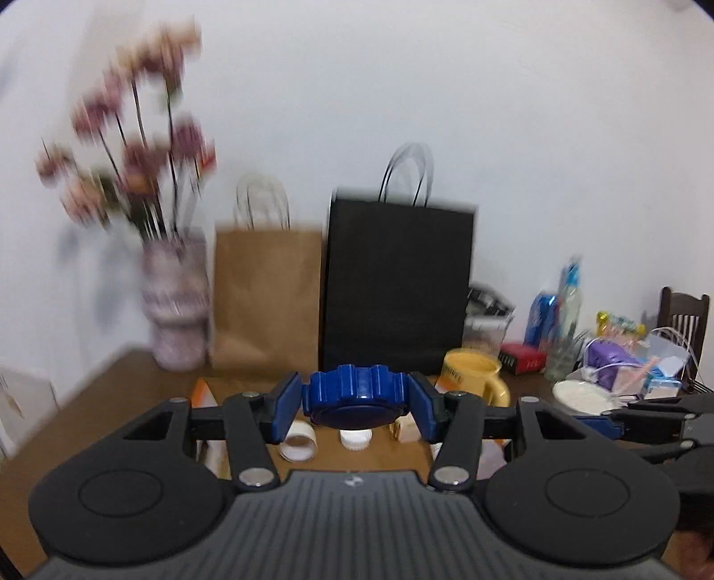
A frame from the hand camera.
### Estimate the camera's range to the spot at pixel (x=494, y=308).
62.5 centimetres.

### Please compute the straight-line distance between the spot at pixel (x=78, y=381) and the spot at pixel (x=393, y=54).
110.7 centimetres.

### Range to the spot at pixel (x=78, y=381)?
63.6 centimetres.

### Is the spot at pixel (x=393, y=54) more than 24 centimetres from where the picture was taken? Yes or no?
Yes.

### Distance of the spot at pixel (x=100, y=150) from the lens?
52.9 centimetres.

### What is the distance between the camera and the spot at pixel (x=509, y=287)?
72.1 centimetres.

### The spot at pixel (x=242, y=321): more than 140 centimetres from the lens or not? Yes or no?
No.

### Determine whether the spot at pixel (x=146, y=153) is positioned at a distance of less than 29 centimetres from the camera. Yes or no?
No.

